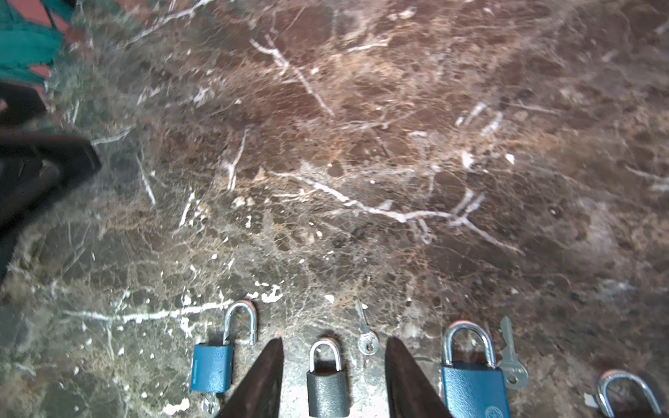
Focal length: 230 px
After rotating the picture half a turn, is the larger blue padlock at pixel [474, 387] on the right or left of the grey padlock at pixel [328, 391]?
Left
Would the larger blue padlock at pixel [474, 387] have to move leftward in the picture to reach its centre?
Yes
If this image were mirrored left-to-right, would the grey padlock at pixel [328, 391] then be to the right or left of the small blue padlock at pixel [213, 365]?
Left
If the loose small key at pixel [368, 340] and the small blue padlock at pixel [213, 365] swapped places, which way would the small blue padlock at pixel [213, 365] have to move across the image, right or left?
Right
